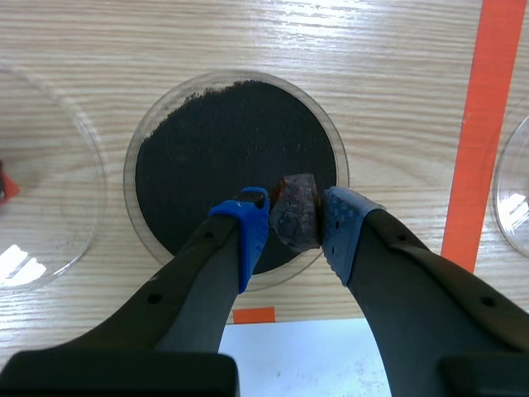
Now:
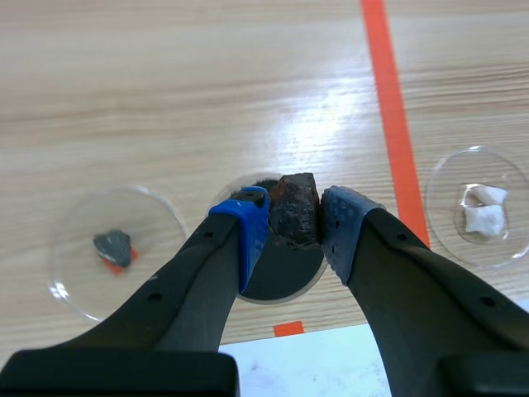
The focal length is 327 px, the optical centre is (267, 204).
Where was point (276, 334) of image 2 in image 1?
[237, 320]
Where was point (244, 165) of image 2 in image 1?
[214, 49]
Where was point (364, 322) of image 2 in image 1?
[359, 317]
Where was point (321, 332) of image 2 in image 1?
[300, 322]
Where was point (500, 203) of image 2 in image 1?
out of view
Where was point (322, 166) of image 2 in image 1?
[354, 73]
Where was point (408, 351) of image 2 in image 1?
on the gripper
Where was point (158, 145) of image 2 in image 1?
out of view
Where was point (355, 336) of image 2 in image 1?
[343, 330]
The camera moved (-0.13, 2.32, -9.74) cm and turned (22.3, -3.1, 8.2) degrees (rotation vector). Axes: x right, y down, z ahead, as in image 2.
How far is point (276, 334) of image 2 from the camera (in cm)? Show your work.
Match in image 1: (237, 320)
Lens distortion: small
With the camera's turn undone = (237, 320) rotated by (-22.3, 3.1, -8.2) degrees = (281, 499)
Shift in y = 499 − 334 = 165 px
Pixels from centre = 499 − 204 = 295 px
Depth = (focal length × move down − pixels from centre × move ahead) ÷ shift = (327 × 2.32 − 295 × (-9.74)) ÷ 165 = (758.64 − (-2873.3)) ÷ 165 = 3631.94 ÷ 165 = 22.0 cm
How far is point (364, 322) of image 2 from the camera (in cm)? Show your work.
Match in image 1: (359, 317)
Lens distortion: small
With the camera's turn undone = (359, 317) rotated by (-22.3, 3.1, -8.2) degrees = (435, 474)
Shift in y = 474 − 322 = 152 px
Pixels from centre = 474 − 204 = 270 px
Depth = (focal length × move down − pixels from centre × move ahead) ÷ shift = (327 × 2.32 − 270 × (-9.74)) ÷ 152 = (758.64 − (-2629.8)) ÷ 152 = 3388.44 ÷ 152 = 22.3 cm
